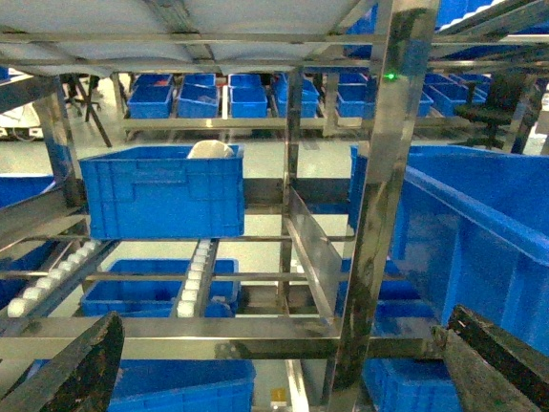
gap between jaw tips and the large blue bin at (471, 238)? roughly 371 mm
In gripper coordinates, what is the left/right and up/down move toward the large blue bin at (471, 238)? right 218 mm / down 134 mm
